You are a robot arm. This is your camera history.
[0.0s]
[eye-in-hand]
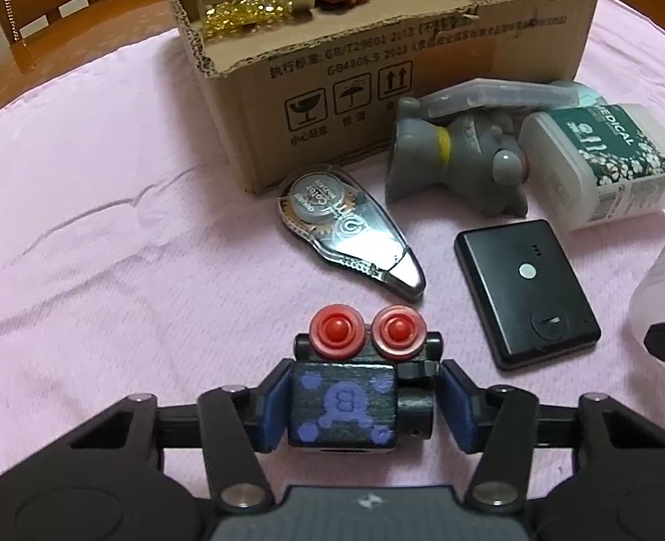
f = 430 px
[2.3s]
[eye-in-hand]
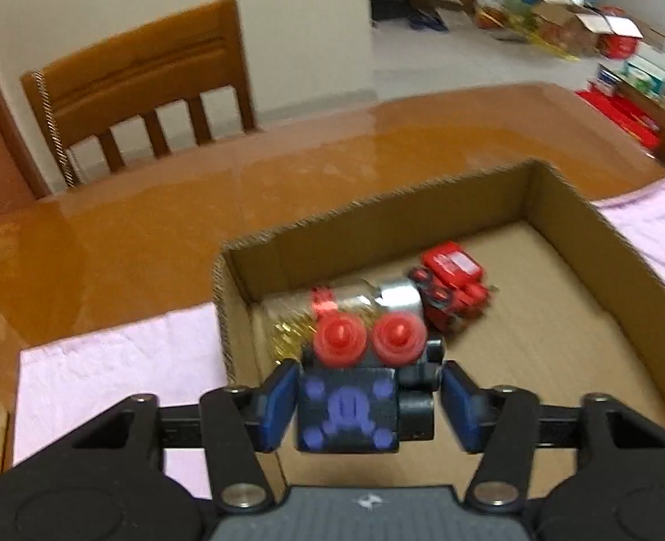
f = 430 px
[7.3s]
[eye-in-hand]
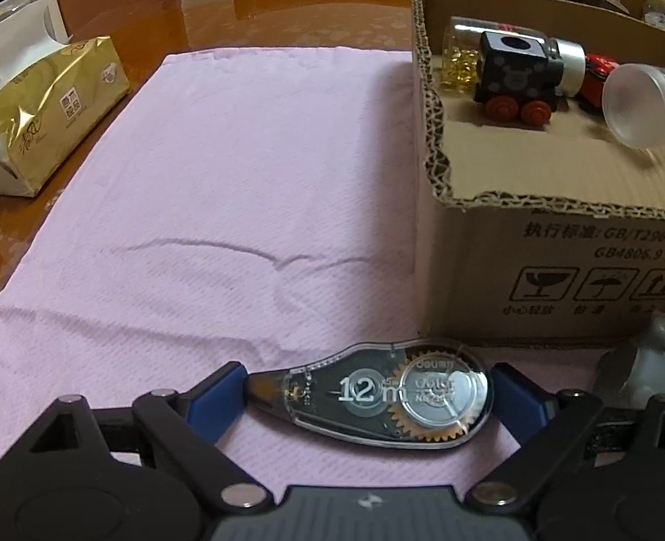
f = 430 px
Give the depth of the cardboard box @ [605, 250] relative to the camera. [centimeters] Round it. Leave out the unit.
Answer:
11
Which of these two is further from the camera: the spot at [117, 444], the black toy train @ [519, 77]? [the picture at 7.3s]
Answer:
black toy train @ [519, 77]
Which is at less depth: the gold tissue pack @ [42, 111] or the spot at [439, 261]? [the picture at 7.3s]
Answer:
spot at [439, 261]
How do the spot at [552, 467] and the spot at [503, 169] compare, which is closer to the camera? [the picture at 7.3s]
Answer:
spot at [552, 467]
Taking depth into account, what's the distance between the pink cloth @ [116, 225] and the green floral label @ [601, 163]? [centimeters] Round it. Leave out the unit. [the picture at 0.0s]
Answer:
25
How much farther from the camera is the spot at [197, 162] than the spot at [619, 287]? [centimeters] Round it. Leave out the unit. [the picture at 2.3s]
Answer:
23
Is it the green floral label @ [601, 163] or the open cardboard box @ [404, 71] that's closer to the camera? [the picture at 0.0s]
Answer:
green floral label
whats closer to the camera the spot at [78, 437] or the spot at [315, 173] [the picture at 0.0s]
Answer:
spot at [78, 437]
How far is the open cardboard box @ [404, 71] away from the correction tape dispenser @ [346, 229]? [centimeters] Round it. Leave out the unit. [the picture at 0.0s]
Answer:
8
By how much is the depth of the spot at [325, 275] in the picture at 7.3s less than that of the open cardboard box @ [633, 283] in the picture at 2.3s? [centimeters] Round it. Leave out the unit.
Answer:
4
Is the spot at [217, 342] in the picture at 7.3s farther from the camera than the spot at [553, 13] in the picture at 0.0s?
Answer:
no
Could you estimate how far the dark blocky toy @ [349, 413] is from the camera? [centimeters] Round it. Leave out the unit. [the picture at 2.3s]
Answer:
12
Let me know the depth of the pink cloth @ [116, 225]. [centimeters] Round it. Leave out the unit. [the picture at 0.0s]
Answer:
21
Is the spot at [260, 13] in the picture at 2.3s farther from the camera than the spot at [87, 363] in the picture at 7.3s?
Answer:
yes
